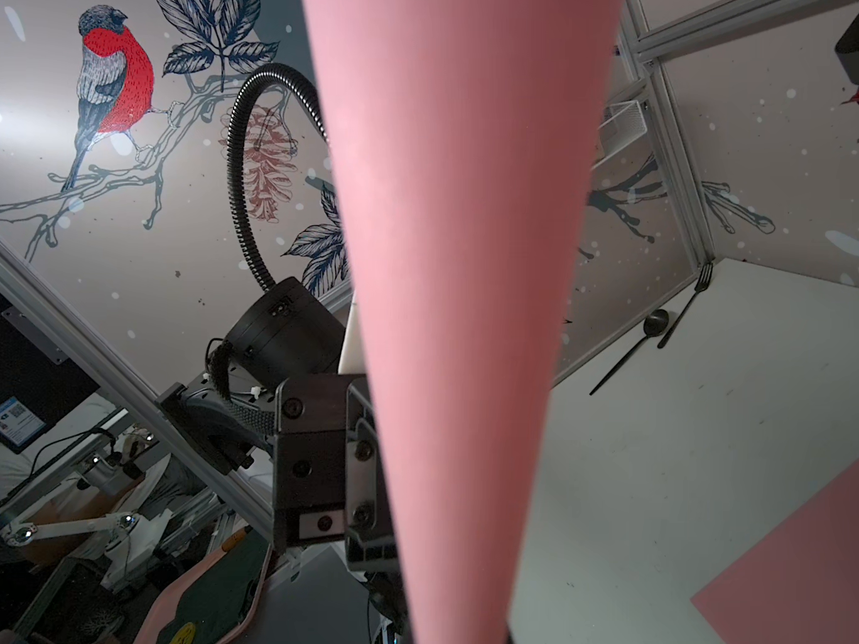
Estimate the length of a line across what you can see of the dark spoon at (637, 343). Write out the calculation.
Actual size ~ 19.8 cm
Opposite edges: (593, 394), (666, 312)
Apparent size = sqrt((666 - 593)**2 + (394 - 312)**2) = 110 px
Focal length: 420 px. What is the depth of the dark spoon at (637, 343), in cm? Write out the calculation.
Distance = focal length * actual size / apparent size = 420 * 19.8 / 110 = 75.6 cm
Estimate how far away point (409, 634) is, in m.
0.068
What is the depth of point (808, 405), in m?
0.543
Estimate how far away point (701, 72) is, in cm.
70.4
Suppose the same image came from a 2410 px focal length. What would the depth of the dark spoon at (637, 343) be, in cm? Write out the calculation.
Distance = focal length * actual size / apparent size = 2410 * 19.8 / 110 = 433.8 cm
